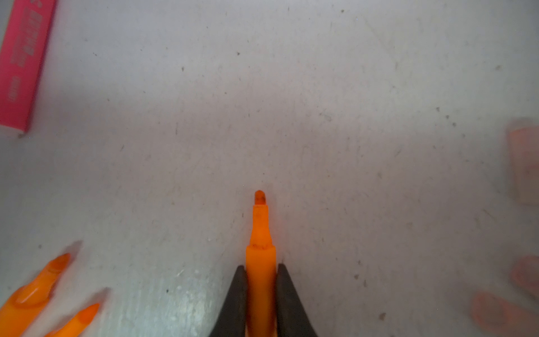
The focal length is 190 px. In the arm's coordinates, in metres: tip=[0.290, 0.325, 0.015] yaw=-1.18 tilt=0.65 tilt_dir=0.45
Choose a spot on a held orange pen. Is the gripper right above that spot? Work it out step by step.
Held orange pen: pixel (260, 251)
Where the gripper would land: (261, 275)
Error right in the picture ≈ 0.001 m
Error up in the picture ≈ 0.013 m
Picture right, in the arm's axes = (cos(yaw), sin(yaw)) = (cos(-1.18), sin(-1.18)) = (0.381, -0.925)
Picture up, in the arm's axes = (-sin(yaw), cos(yaw)) = (0.925, 0.381)
Move = error right · picture right + error up · picture up = 0.001 · (0.381, -0.925) + 0.013 · (0.925, 0.381) = (0.012, 0.004) m
New position = tip + move = (0.290, 0.325) + (0.012, 0.004) = (0.302, 0.329) m
Length of the move = √(0.012² + 0.004²) = 0.013 m
Lined up (within 0.02 m)? 0.013 < 0.02, so yes
